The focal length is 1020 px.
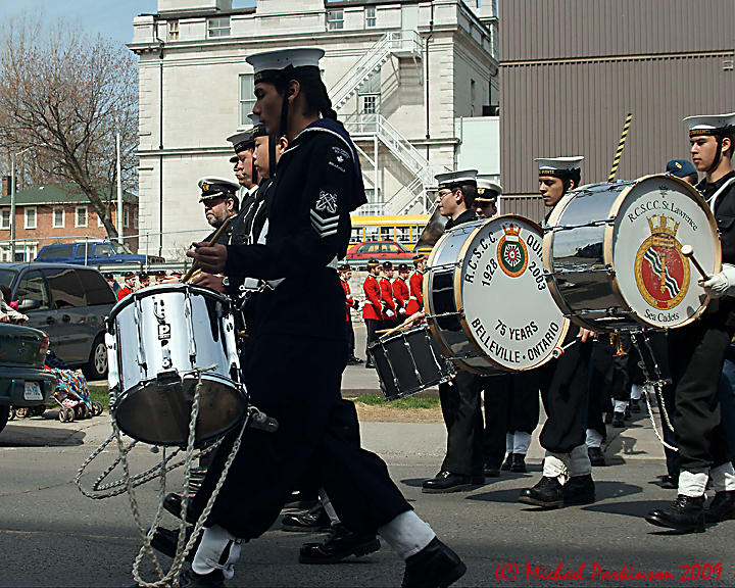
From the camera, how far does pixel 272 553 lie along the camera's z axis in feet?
16.0

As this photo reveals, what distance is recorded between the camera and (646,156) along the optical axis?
20141mm

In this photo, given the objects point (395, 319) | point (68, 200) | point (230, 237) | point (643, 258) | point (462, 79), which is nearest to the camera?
point (643, 258)

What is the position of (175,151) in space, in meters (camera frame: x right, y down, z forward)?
(-8.46, -6.26, 44.75)

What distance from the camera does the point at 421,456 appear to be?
28.3 feet

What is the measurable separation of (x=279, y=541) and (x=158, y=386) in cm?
185

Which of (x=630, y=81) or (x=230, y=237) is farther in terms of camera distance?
(x=630, y=81)

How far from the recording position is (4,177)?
74.4 metres

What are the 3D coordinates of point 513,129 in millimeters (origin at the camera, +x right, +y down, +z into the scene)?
(2946, -3316, 20469)

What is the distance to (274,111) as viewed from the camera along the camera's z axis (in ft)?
13.3

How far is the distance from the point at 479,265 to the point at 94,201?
45939mm

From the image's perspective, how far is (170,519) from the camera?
5.73 metres

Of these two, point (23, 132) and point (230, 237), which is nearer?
point (230, 237)

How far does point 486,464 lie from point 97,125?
4482 centimetres

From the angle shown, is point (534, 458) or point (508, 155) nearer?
point (534, 458)

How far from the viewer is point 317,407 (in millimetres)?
3811

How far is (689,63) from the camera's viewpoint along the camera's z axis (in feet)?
65.9

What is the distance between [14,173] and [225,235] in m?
52.2

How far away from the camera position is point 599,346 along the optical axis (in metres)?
7.84

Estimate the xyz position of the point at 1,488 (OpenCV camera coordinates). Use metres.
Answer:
(-2.49, 1.32, 6.93)

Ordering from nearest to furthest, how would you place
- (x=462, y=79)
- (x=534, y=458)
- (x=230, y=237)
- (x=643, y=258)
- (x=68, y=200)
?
(x=643, y=258)
(x=230, y=237)
(x=534, y=458)
(x=462, y=79)
(x=68, y=200)

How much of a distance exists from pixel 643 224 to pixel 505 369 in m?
1.10

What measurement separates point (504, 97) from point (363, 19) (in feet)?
76.9
